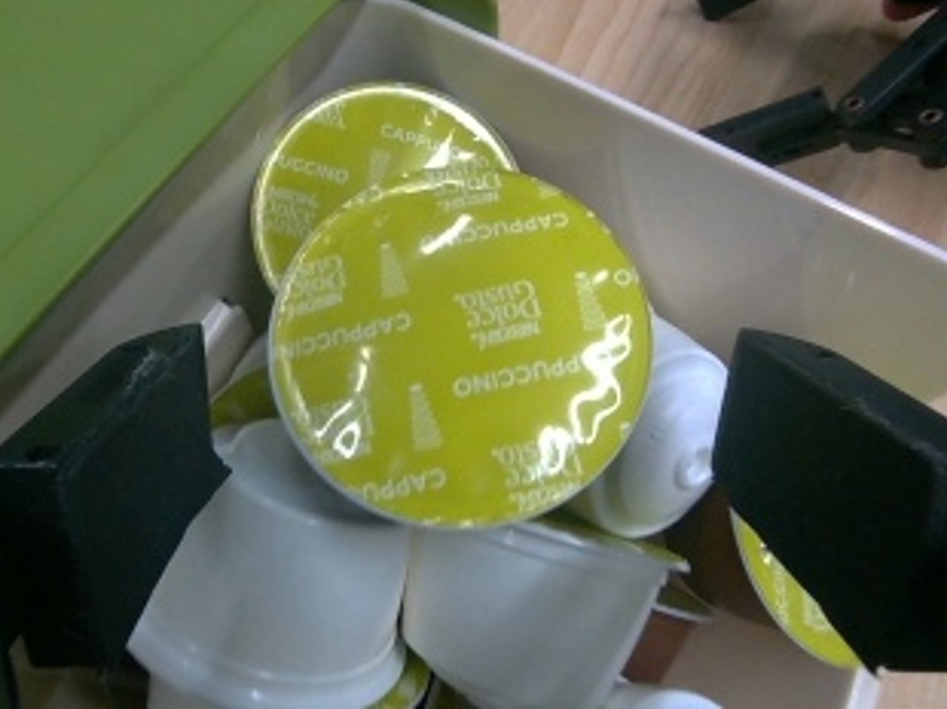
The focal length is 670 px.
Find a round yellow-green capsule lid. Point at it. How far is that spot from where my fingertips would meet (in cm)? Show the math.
Where the fingertips would meet: at (460, 386), depth ≈ 11.4 cm
Round yellow-green capsule lid: at (459, 331), depth ≈ 9.1 cm
Forward = object depth - fingertip depth = 9.1 - 11.4 = -2.3 cm
Right of the fingertips ≈ -0.2 cm
Down from the fingertips ≈ -0.9 cm
Straight-line distance = sqrt(forward^2 + right^2 + down^2) = sqrt((-2.3)^2 + (-0.2)^2 + (-0.9)^2) = 2.5 cm
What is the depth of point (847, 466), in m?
0.07
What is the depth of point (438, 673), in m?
0.11
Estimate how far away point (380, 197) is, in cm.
10.0
